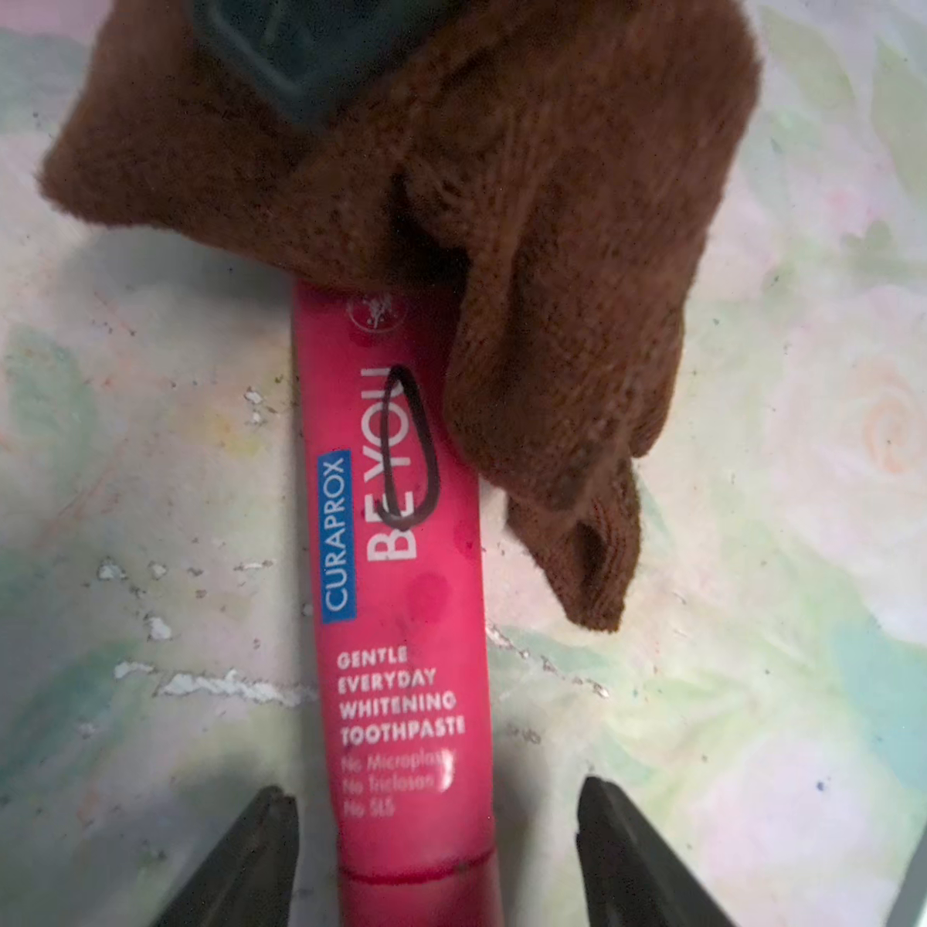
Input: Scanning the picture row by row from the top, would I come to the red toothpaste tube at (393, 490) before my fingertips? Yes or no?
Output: yes
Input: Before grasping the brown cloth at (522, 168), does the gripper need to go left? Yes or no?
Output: no
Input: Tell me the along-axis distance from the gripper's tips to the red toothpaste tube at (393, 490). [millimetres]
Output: about 20 millimetres
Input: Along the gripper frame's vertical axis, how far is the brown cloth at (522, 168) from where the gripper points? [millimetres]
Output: up: 92 millimetres
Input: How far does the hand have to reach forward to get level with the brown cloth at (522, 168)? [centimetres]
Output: about 1.1 centimetres
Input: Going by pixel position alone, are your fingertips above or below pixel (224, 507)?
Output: below
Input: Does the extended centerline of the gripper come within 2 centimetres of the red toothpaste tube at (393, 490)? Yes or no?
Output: no
